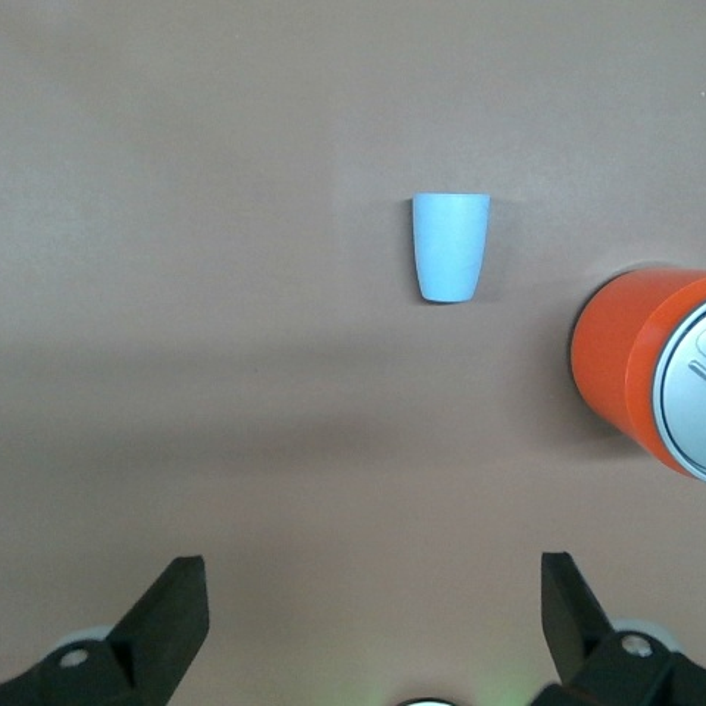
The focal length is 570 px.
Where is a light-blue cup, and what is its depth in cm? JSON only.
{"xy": [449, 221], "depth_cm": 54.4}
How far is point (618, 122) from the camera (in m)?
0.59
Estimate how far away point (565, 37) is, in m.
0.58
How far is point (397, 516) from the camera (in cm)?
67.1
